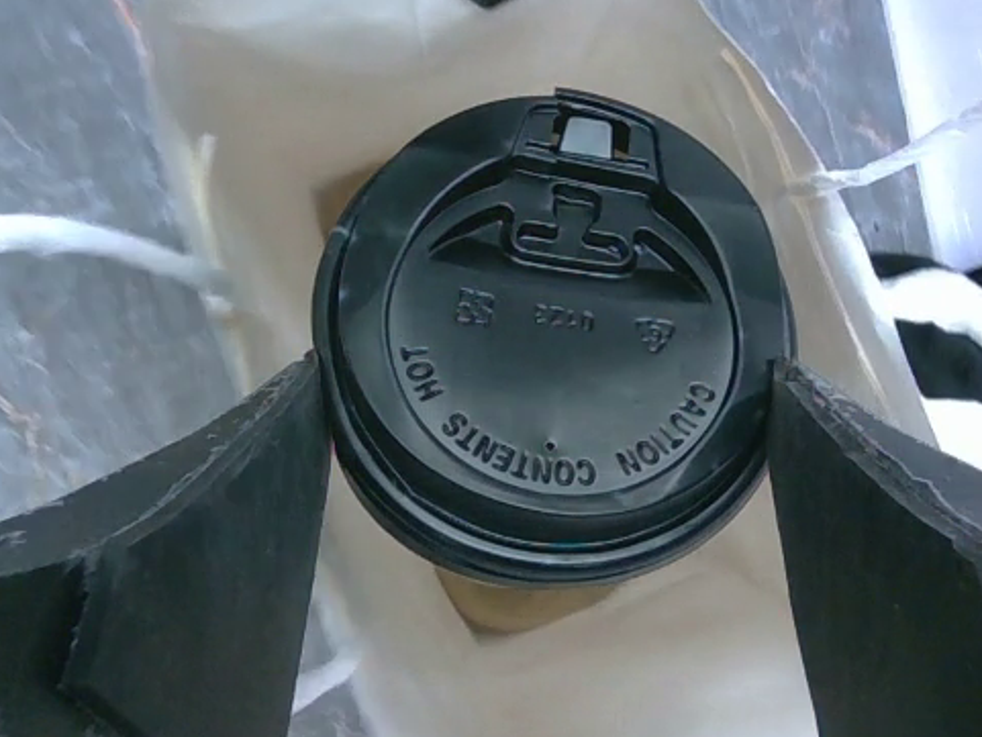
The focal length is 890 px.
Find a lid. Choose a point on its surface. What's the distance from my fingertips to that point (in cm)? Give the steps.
Where the fingertips would meet: at (551, 380), depth: about 15.0 cm
Lid: at (556, 327), depth: about 14.5 cm
Ahead = object depth - fingertip depth = 14.5 - 15.0 = -0.5 cm
Right of the fingertips: about 0.1 cm
Down from the fingertips: about -0.9 cm
Distance = sqrt(ahead^2 + right^2 + down^2) = sqrt((-0.5)^2 + 0.1^2 + (-0.9)^2) = 1.0 cm
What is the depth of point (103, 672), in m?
0.071
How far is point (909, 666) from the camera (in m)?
0.088
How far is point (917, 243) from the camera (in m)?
0.661
